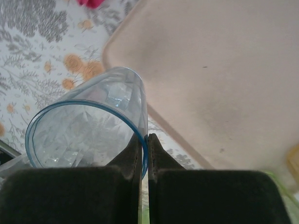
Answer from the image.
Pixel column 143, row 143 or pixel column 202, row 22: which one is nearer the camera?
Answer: pixel column 143, row 143
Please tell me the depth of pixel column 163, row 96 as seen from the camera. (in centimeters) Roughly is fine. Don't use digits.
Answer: thirty-one centimetres
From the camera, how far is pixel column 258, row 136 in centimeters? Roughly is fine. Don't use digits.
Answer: thirty centimetres
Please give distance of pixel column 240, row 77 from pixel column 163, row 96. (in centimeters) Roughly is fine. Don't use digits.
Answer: twelve centimetres
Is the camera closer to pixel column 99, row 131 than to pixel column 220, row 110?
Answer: yes
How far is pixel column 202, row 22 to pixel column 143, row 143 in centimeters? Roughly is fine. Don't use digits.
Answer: twenty-two centimetres
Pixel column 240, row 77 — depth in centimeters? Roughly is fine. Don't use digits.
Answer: twenty-seven centimetres
